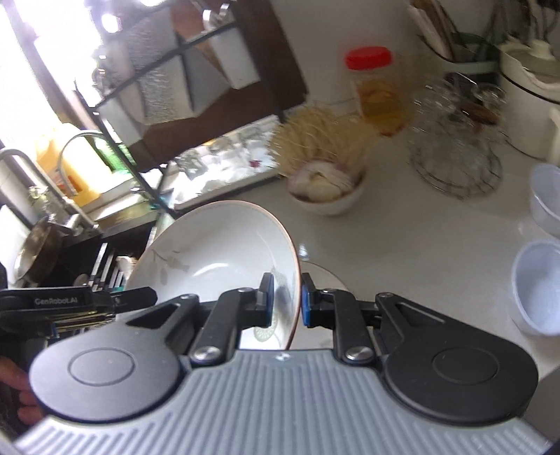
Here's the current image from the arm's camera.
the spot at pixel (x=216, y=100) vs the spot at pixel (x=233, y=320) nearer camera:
spot at pixel (x=233, y=320)
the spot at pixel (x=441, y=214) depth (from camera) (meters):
0.328
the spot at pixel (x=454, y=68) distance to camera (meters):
0.347
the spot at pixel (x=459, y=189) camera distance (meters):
0.336
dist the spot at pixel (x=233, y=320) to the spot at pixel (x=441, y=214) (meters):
0.356
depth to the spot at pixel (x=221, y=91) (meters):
0.376
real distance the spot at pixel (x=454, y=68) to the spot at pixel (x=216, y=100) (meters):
0.445
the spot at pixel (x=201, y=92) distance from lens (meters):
0.369
